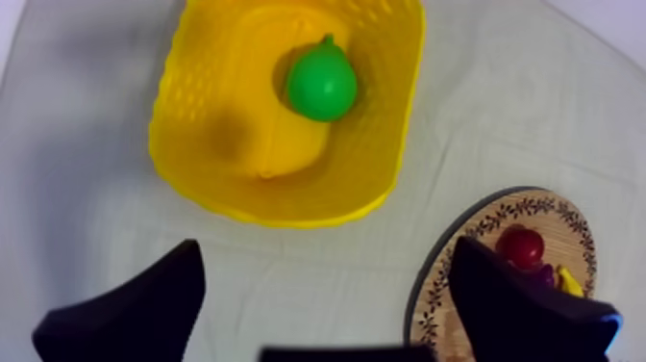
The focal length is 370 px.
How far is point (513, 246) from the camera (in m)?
0.403
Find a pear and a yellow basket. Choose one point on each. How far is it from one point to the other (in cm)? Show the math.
Pear: pixel (322, 84), depth ≈ 32.2 cm
Yellow basket: pixel (192, 126), depth ≈ 31.8 cm
Gap in the image plane ≈ 12.2 cm
Depth gap = 32.2 − 31.8 = 0.4 cm
Straight-line distance = √(gap in the image plane² + depth gap²) = √(12.2² + 0.4²) = 12.2 cm
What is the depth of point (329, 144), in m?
0.389
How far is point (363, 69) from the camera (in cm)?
36.3
